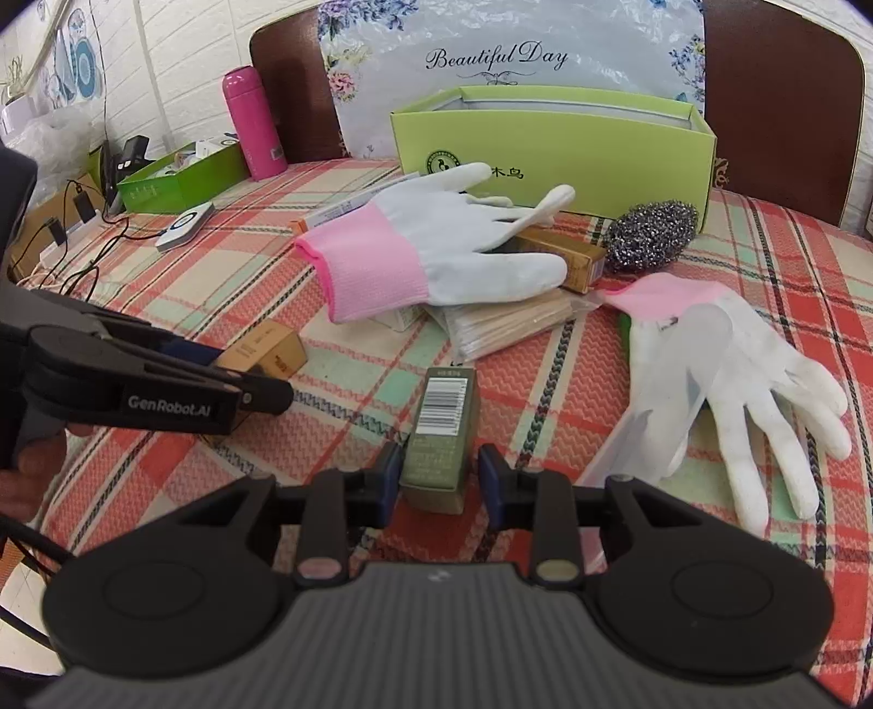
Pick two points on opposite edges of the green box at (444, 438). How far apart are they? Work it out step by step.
Actual size: about 2.2 cm
Opposite edges: (410, 433), (472, 443)
Apparent size = sqrt((472 - 410)^2 + (443 - 433)^2) = 63 px
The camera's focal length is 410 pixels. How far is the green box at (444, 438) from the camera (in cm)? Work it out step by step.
Depth = focal length * actual size / apparent size = 410 * 2.2 / 63 = 14.3 cm
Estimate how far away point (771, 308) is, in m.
0.212
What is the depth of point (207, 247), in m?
0.387
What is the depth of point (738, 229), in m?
0.278
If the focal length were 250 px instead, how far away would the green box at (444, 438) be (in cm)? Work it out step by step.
Depth = focal length * actual size / apparent size = 250 * 2.2 / 63 = 8.7 cm
